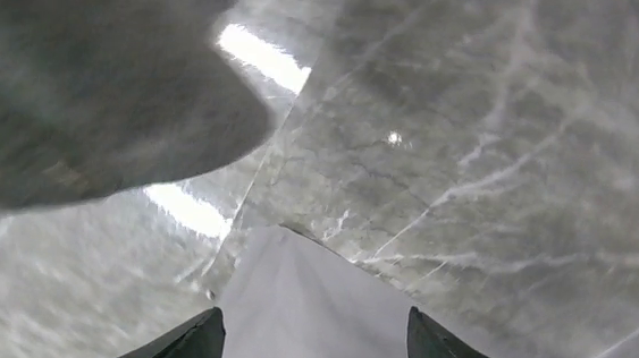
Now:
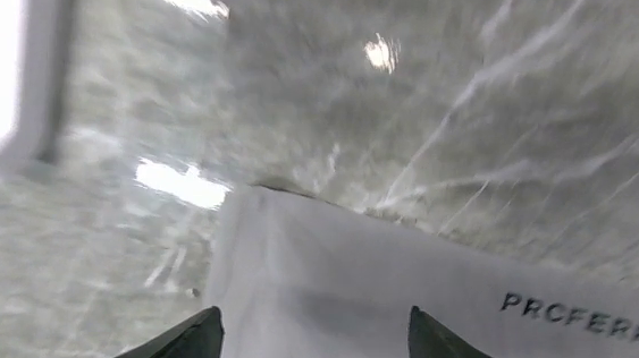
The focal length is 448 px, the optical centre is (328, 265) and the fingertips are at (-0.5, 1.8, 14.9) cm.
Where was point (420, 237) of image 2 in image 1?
[391, 290]
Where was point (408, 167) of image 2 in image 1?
[393, 238]
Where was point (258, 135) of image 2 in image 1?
[292, 191]
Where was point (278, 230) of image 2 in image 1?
[290, 262]
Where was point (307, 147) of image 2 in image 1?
[325, 208]
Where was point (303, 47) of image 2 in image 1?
[339, 141]
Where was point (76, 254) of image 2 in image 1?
[126, 245]
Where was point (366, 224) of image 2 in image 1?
[354, 272]
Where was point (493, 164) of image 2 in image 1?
[451, 251]
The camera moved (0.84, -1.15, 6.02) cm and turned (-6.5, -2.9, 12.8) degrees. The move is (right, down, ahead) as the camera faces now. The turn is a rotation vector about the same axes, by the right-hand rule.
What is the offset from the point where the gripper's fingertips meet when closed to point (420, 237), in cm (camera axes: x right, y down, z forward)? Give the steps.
In image 1: (391, 290)
Lens distortion: small
Without the rotation = (391, 290) rotated by (6.5, 2.9, -12.8) degrees = (413, 222)
Disparity in y = 222 - 237 = -15 px
Pixels from centre = 222 - 265 = -43 px
Depth = (focal length * move down - pixels from centre * move ahead) / disparity = (448 * (-1.15) - (-43) * 6.02) / (-15) = (-515.2 - (-258.86)) / (-15) = -256.34 / (-15) = 17.1 cm
Right of the camera = (x - centre x) * depth / focal length = (420 - 328) * 17.1 / 448 = 3.5 cm
Down from the camera = (y - centre y) * depth / focal length = (237 - 265) * 17.1 / 448 = -1.1 cm
Offset = (right, down, depth) - fingertips = (3.5, -1.1, 17.1) - (-0.5, 1.8, 14.9) = (4.0, -2.9, 2.2) cm
Between the fingers? no
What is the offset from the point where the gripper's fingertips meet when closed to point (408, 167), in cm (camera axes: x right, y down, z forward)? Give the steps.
In image 1: (393, 238)
Lens distortion: small
Without the rotation = (393, 238) rotated by (6.5, 2.9, -12.8) degrees = (404, 170)
Disparity in x = 404 - 408 = -4 px, too small to triangulate
Estimated depth ≈ 16.3 cm
Right of the camera = (x - centre x) * depth / focal length = (408 - 328) * 16.3 / 448 = 2.9 cm
Down from the camera = (y - centre y) * depth / focal length = (167 - 265) * 16.3 / 448 = -3.6 cm
Offset = (right, down, depth) - fingertips = (2.9, -3.6, 16.3) - (-0.5, 1.8, 14.9) = (3.4, -5.4, 1.4) cm
Between the fingers? no
